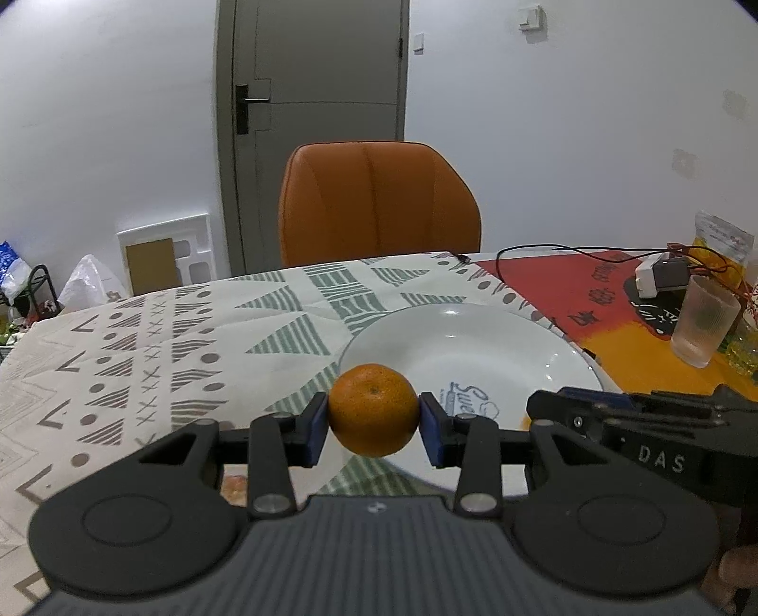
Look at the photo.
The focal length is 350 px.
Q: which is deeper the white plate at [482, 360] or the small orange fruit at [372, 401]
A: white plate
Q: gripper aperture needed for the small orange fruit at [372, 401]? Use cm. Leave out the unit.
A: 3.5
